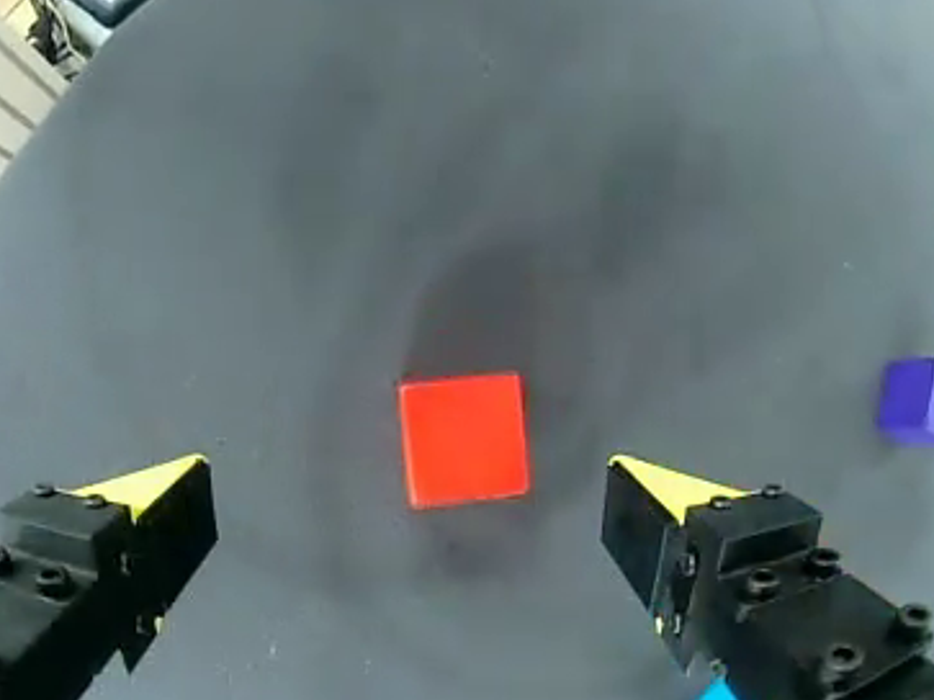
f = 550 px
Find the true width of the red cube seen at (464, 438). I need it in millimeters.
30 millimeters
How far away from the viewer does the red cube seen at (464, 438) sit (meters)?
0.126 meters
